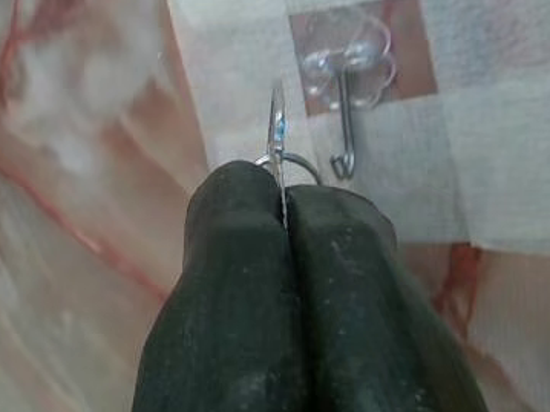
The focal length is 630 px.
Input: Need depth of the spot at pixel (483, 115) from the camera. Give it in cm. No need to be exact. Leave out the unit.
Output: 13
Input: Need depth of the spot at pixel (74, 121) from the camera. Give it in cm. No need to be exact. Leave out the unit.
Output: 20
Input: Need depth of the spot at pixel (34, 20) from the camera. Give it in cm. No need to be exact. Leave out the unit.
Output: 19
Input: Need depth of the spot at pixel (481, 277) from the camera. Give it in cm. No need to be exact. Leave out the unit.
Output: 14
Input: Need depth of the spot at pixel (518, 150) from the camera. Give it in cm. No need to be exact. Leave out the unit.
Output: 13
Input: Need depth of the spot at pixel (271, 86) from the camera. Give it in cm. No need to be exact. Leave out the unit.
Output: 15
